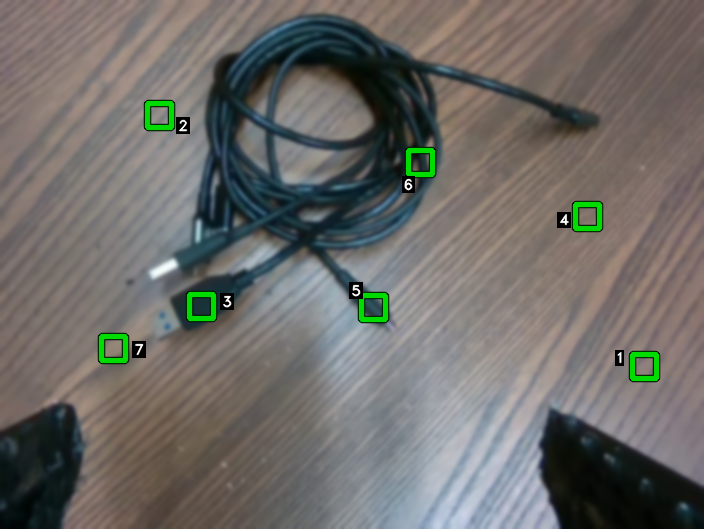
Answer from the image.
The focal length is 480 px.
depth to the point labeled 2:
24.6cm.
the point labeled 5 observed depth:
24.7cm.
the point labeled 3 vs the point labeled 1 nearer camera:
The point labeled 3.
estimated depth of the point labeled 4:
28.1cm.
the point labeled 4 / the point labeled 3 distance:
21.9cm.
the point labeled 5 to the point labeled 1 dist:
16.0cm.
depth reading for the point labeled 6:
24.2cm.
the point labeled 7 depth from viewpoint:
23.0cm.
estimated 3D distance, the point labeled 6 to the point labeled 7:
18.0cm.
